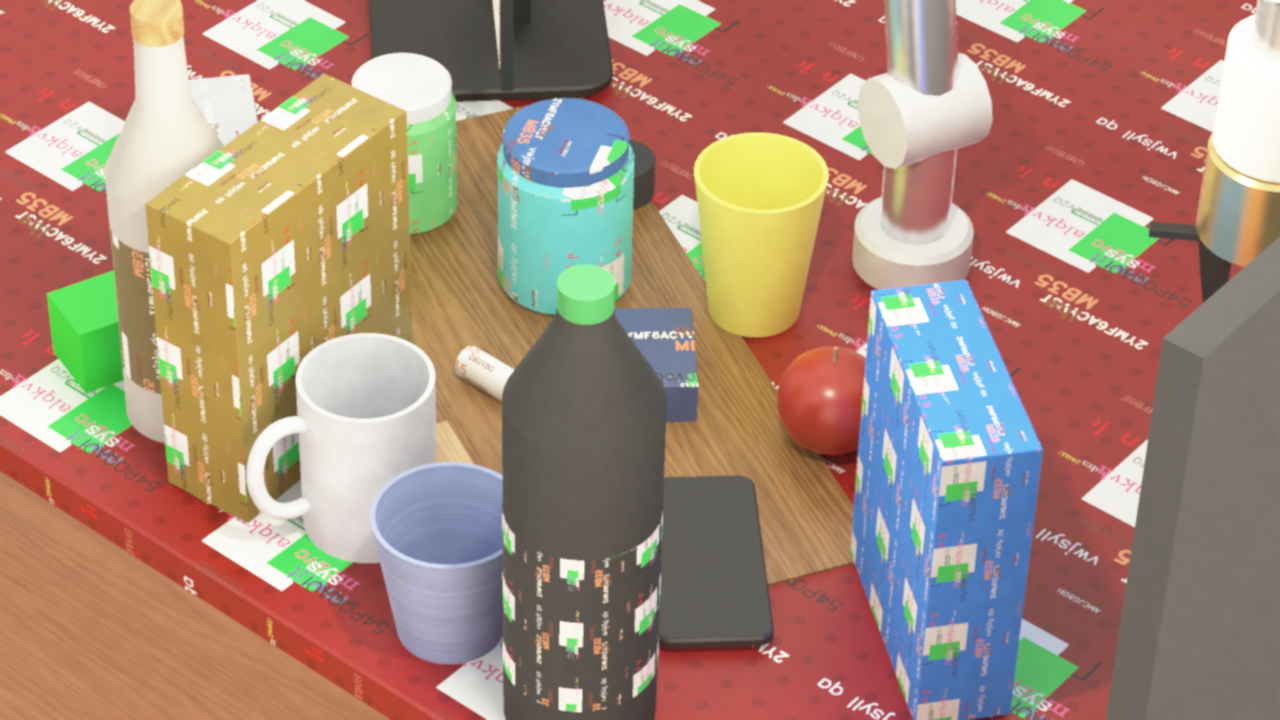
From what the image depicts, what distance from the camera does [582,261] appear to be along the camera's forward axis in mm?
2270

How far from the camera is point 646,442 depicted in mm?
1869

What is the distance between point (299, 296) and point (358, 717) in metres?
1.02

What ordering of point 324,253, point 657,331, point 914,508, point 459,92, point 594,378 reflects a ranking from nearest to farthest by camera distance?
1. point 594,378
2. point 914,508
3. point 324,253
4. point 657,331
5. point 459,92

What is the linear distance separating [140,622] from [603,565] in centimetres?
130.7

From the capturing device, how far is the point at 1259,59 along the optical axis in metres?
1.88

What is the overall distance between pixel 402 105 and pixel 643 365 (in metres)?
0.49

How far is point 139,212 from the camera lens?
2090 millimetres

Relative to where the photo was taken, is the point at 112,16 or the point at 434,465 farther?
the point at 112,16

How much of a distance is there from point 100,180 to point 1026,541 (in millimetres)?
775

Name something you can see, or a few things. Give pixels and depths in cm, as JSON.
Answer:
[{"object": "bottle", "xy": [582, 515], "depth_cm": 188.1}]

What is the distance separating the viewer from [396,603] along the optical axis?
6.692 feet

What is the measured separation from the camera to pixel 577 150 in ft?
7.36

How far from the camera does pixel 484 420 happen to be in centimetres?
222.4

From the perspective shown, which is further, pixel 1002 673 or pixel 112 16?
pixel 112 16

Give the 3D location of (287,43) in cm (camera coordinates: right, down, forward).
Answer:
(-25.3, -22.7, 254.1)

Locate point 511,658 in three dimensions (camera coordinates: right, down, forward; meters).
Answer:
(-0.072, 0.167, 1.981)

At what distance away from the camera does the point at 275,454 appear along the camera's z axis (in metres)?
2.14
